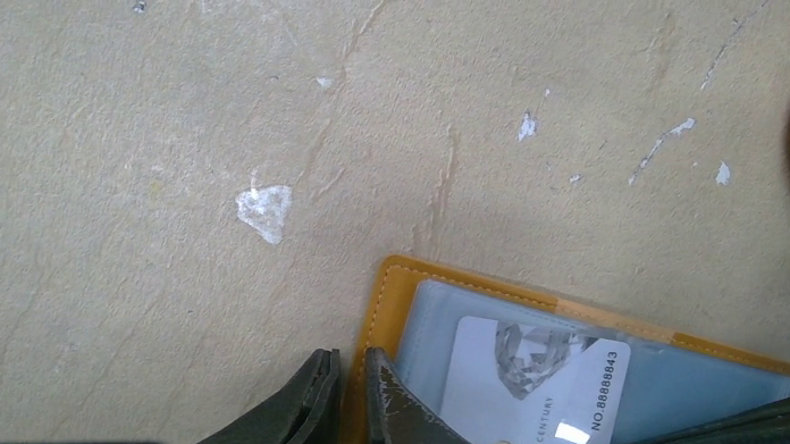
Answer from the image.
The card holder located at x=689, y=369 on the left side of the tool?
no
